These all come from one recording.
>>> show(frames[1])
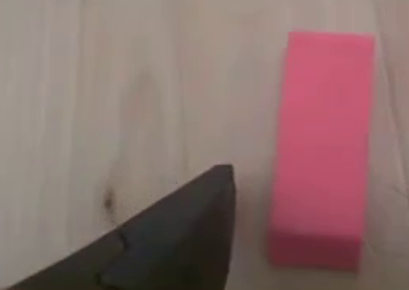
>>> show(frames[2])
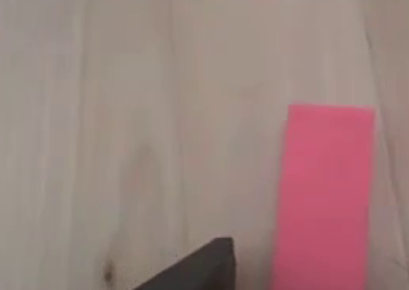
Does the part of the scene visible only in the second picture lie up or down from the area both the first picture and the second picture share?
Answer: Up.
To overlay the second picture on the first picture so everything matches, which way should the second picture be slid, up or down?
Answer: Up.
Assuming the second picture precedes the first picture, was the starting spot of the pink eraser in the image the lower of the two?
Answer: Yes.
